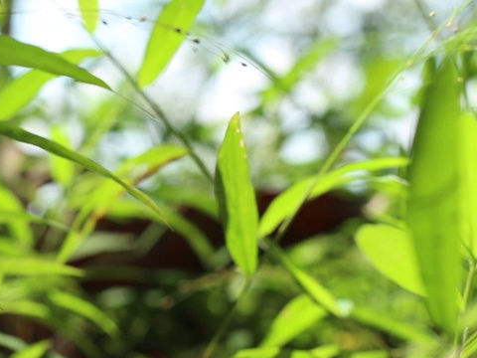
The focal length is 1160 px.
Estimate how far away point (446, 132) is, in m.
0.334
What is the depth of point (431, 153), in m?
0.334
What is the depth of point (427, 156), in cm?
33.5
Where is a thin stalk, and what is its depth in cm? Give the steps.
Location: (159, 113)
Edges: (93, 37), (213, 182)
Size in the image = √((213 − 93)² + (182 − 37)²) = 188 px
Actual size ≈ 7.2 cm
Depth = focal length × actual size / size in the image = 1160 × 7.2 / 188 = 44.4 cm
